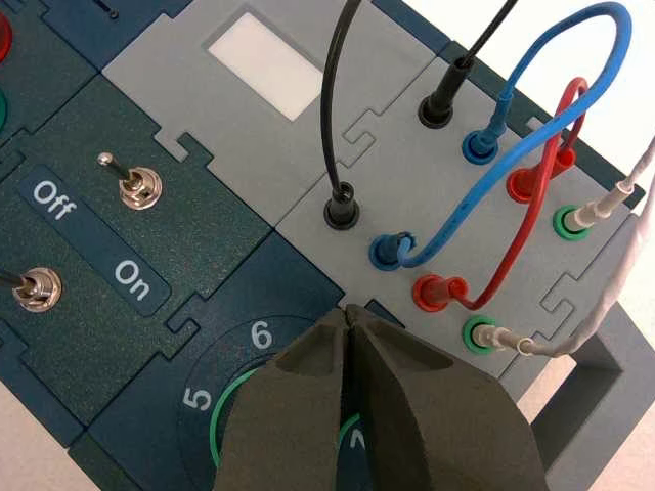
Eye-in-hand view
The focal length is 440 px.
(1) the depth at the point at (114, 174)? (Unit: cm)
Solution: 15.2 cm
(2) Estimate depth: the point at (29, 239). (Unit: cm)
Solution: 16.4 cm
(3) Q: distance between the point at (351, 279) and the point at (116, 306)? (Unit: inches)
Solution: 3.5 in
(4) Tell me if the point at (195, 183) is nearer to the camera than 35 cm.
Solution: Yes
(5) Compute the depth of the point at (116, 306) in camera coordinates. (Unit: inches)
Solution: 6.3 in
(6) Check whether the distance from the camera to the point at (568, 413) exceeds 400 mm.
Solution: No
